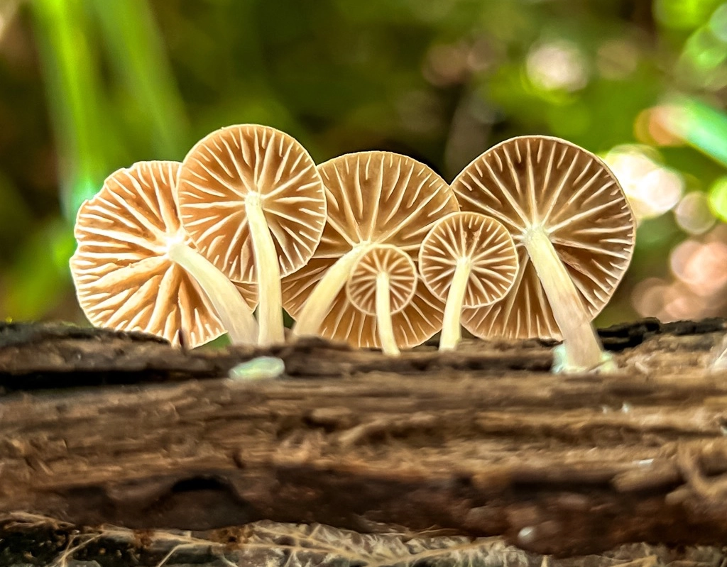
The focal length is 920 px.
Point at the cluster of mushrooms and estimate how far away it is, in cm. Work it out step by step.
Position in the image: (354, 247)
Edges: (79, 247), (633, 243)
Size in the image = √((633 - 79)² + (247 - 243)²) = 554 px
Physical size ≈ 5.6 cm
Distance from the camera = focal length · physical size / size in the image = 920 · 5.6 / 554 = 9.3 cm
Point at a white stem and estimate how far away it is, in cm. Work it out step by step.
Position in the image: (265, 274)
Edges: (252, 191), (274, 344)
Size in the image = √((274 - 252)² + (344 - 191)²) = 155 px
Physical size ≈ 1.5 cm
Distance from the camera = focal length · physical size / size in the image = 920 · 1.5 / 155 = 8.9 cm
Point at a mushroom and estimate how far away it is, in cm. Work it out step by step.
Position in the image: (551, 240)
Edges: (534, 136), (571, 367)
Size in the image = √((571 - 534)² + (367 - 136)²) = 234 px
Physical size ≈ 2.3 cm
Distance from the camera = focal length · physical size / size in the image = 920 · 2.3 / 234 = 9.0 cm
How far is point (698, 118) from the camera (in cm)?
14.4
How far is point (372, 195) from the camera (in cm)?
9.4
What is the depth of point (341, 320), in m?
0.10
